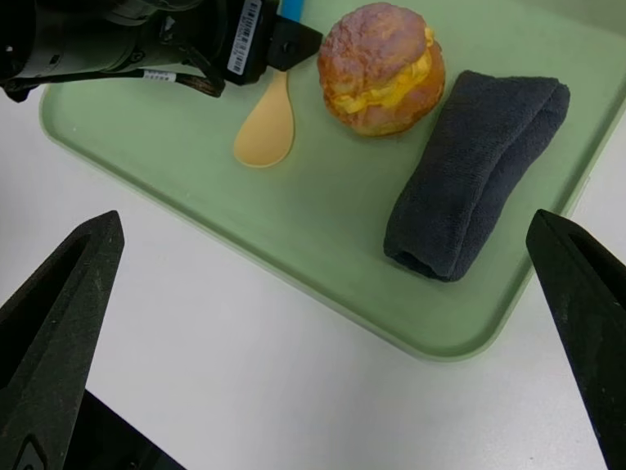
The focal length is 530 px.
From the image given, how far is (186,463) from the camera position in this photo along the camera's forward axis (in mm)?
340

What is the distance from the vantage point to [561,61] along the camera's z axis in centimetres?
33.8

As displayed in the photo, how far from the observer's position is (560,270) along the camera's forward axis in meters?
0.106

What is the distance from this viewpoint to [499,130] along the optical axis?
0.946ft

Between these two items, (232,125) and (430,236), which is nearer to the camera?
(430,236)

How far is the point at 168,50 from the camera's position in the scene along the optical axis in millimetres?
271

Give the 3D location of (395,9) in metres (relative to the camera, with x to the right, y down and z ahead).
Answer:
(0.047, -0.130, 0.314)

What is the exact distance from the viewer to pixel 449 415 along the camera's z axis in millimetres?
311

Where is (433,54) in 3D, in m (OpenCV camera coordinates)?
(0.070, -0.107, 0.323)

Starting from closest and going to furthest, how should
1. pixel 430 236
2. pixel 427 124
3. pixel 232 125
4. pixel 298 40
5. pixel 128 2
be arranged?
pixel 128 2 < pixel 430 236 < pixel 298 40 < pixel 427 124 < pixel 232 125

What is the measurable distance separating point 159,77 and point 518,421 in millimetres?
281

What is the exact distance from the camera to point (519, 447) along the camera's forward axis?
0.299 metres

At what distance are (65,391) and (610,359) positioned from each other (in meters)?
0.090

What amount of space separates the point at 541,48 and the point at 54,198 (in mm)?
364

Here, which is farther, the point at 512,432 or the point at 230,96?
the point at 230,96

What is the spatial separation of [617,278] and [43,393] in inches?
3.78

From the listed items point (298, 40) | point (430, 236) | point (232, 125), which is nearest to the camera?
point (430, 236)

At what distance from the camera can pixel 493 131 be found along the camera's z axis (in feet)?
0.950

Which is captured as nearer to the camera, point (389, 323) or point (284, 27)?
point (284, 27)

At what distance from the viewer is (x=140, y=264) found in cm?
37.9

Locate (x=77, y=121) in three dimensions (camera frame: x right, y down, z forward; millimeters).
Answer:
(-190, -91, 417)

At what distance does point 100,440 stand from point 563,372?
36.5 cm

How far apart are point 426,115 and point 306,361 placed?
0.176 metres
